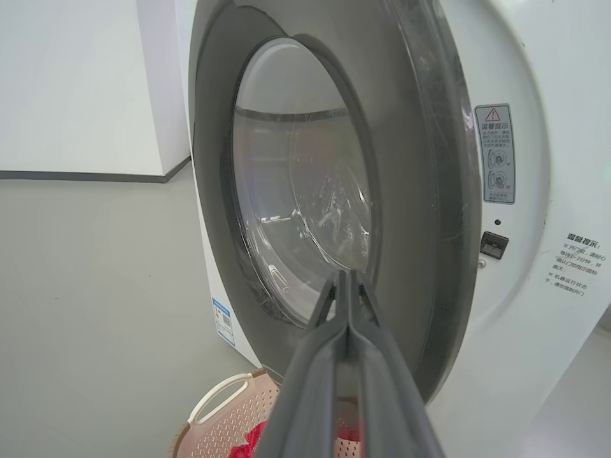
Input: Give the depth of point [244, 148] relative to the camera.
A) 0.430 m B) 0.286 m
Output: A
Input: Which is farther out, point [56, 167] or point [461, 370]?
A) point [461, 370] B) point [56, 167]
Output: B
Input: How much more remote from the camera is point [58, 313] than point [605, 56]?
A) 0.975 m B) 0.637 m
Output: B
Input: How far into the scene is point [492, 60], counting from the camera?
A) 0.100 m B) 0.481 m C) 0.219 m
Output: C
Input: Taking depth into account, what's the distance between point [58, 313] and point [244, 148]?
A) 0.354 m B) 1.461 m C) 0.719 m
Output: C
Input: Find the depth of point [594, 344].
A) 0.784 m B) 0.420 m
Output: A
